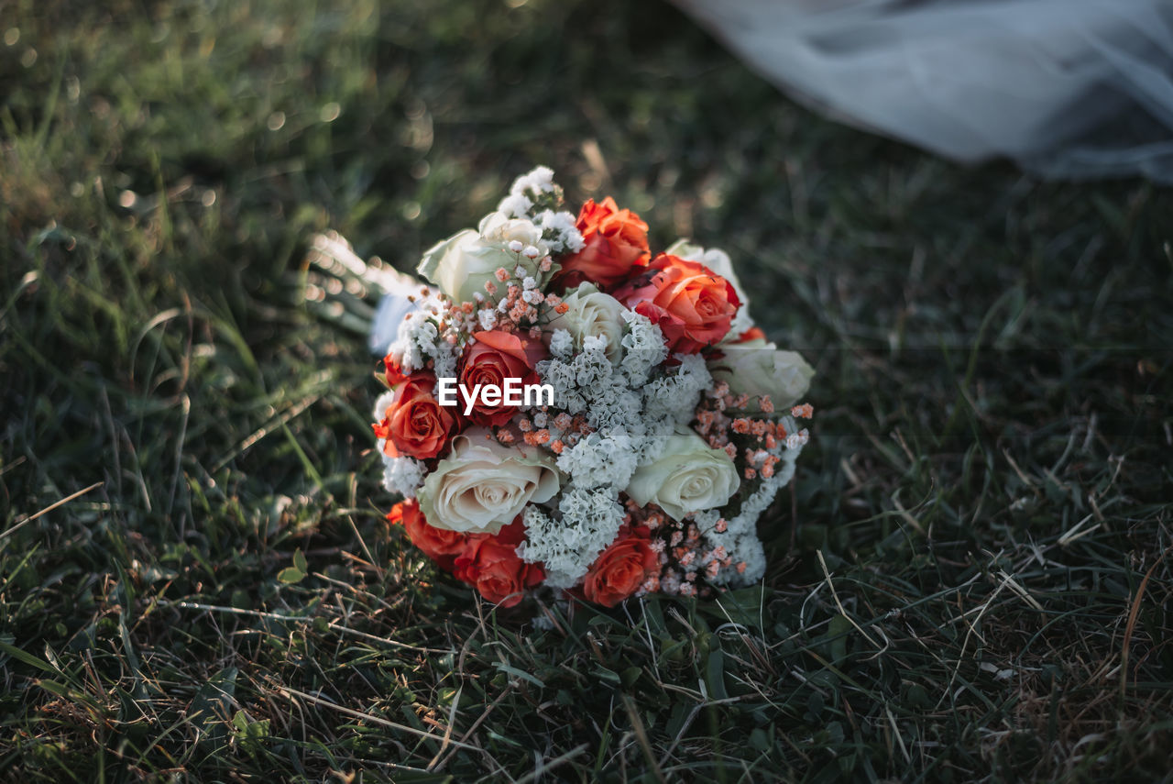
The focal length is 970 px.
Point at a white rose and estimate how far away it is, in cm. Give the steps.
Location: (485, 485)
Endpoints: (420, 502), (553, 468)
Size in pixels = √((553 - 420)² + (502 - 468)²) = 137 px
True size ≈ 6.8 cm
Depth = focal length · true size / size in pixels = 970 · 6.8 / 137 = 48.1 cm
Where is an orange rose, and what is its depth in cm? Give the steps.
Location: (683, 302)
Endpoints: (631, 280), (729, 323)
Size in pixels = √((729 - 631)² + (323 - 280)²) = 107 px
True size ≈ 5.4 cm
Depth = focal length · true size / size in pixels = 970 · 5.4 / 107 = 49.0 cm
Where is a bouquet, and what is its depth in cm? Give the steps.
Location: (582, 406)
Endpoints: (385, 297), (758, 515)
Size in pixels = √((758 - 385)² + (515 - 297)²) = 432 px
True size ≈ 22.4 cm
Depth = focal length · true size / size in pixels = 970 · 22.4 / 432 = 50.3 cm
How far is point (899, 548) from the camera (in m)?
0.578
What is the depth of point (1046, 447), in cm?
64.7
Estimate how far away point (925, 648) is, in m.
0.532
